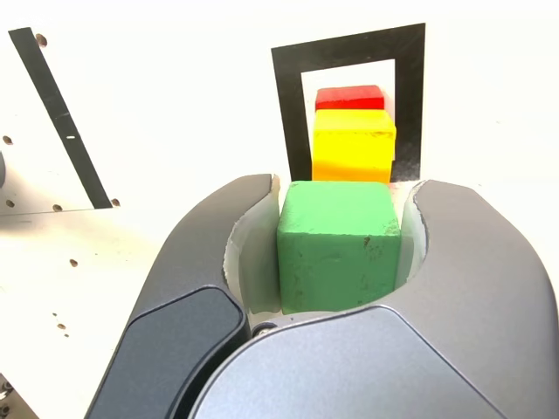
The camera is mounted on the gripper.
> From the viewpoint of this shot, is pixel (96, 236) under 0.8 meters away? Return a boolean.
True
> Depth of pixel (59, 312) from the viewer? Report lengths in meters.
0.407
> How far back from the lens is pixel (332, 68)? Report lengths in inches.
9.0
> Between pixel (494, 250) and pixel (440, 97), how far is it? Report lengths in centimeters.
18.7
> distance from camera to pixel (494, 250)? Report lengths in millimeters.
72
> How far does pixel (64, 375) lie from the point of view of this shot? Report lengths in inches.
18.9
